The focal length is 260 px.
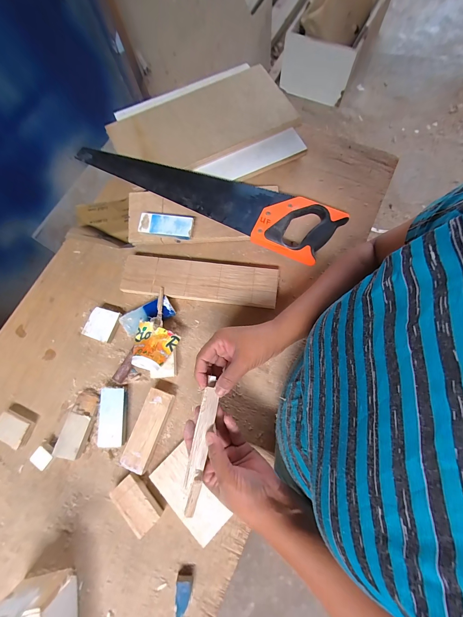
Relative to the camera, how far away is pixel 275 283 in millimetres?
455

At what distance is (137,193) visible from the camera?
488 mm

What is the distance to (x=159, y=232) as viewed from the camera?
0.459m

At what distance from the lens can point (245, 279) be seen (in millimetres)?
458

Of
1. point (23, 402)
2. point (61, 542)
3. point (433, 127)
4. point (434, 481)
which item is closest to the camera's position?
point (434, 481)

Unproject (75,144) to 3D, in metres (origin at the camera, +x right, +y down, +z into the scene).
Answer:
(-0.453, -0.476, 0.753)

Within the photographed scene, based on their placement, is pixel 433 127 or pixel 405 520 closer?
pixel 405 520

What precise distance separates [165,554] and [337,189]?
68.6cm

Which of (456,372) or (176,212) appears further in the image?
(176,212)

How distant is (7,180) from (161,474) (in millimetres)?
783

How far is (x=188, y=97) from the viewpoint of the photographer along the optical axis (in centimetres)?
55.4

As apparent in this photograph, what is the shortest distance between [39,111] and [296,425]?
3.019 ft

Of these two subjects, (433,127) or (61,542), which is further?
(433,127)

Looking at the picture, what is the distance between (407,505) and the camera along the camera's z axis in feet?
0.555

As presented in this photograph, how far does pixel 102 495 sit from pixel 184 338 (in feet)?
0.858

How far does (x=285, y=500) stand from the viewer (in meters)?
0.305

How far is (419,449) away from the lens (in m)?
0.169

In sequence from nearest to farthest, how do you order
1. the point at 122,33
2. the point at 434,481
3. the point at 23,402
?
the point at 434,481, the point at 23,402, the point at 122,33

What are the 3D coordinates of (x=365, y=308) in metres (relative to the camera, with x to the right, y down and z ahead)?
(0.126, 0.000, 0.244)

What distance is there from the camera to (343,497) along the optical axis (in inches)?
8.10

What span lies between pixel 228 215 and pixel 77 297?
1.043 feet

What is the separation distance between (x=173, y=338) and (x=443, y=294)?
345 millimetres

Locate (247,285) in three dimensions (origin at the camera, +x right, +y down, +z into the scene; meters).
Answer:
(0.027, -0.041, 0.455)
